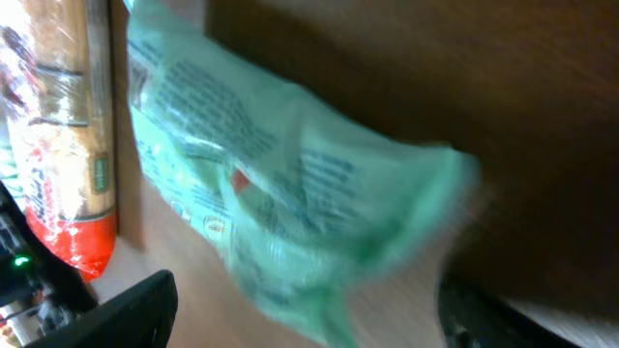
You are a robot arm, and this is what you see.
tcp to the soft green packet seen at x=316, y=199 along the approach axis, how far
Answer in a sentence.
Along where the gripper points, the separation between its tips and the soft green packet seen at x=316, y=199 is 0.3 in.

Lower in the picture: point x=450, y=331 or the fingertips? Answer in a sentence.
In the picture, point x=450, y=331 appears lower than the fingertips.

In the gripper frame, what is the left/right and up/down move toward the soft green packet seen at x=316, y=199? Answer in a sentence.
To line the gripper up with the soft green packet seen at x=316, y=199 in its own frame, it should move 0.1 in to the right and 1.0 in up.

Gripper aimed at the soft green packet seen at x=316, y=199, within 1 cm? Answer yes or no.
No.

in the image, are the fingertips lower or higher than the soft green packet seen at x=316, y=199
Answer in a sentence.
The fingertips are lower in the image.

